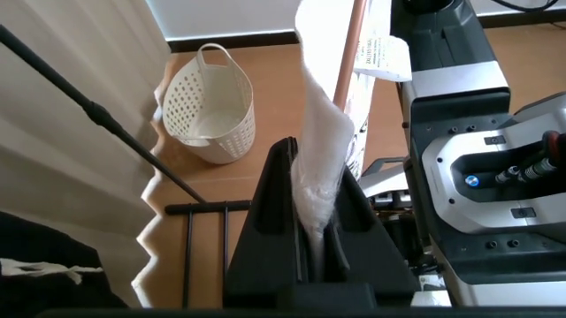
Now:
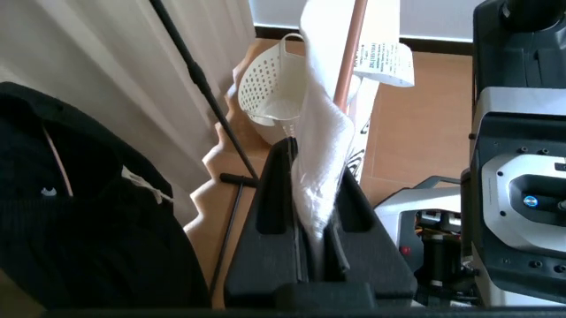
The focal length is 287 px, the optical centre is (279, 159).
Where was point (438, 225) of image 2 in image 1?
[391, 205]
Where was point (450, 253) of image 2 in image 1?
[408, 231]
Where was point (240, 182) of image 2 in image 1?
[188, 211]
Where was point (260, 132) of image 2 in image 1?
[198, 153]
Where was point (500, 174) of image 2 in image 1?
[440, 160]
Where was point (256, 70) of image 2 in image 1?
[178, 88]
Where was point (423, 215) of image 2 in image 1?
[376, 200]
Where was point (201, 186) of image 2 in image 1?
[146, 226]
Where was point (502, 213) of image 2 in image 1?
[451, 201]
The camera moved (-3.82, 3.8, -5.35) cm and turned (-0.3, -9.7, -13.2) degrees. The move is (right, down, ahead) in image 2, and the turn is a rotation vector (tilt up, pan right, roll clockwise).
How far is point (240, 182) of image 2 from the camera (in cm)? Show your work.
In image 1: (188, 211)
Lens distortion: small
With the camera's turn undone = (188, 211) rotated by (0.3, 9.7, 13.2) degrees = (230, 192)
Parallax in x = 230 - 240 = -10 px
Pixels from centre = 230 - 279 = -49 px
Depth = (focal length * move right - pixels from centre * move ahead) / parallax = (287 * (-3.82) - (-49) * (-5.35)) / (-10) = (-1096.34 - 262.15) / (-10) = -1358.49 / (-10) = 135.8 cm
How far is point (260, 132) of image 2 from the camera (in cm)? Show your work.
In image 1: (198, 153)
Lens distortion: small
With the camera's turn undone = (198, 153) rotated by (0.3, 9.7, 13.2) degrees = (252, 139)
Parallax in x = 252 - 260 = -8 px, too small to triangulate
Depth: about 133.3 cm
